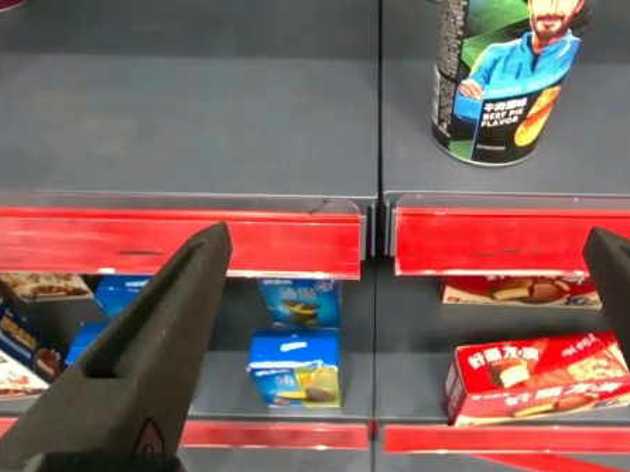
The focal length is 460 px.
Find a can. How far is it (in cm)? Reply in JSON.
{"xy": [510, 40], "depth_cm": 22.3}
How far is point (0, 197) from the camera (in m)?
0.255
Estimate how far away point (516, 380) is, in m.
0.496
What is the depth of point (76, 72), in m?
0.324
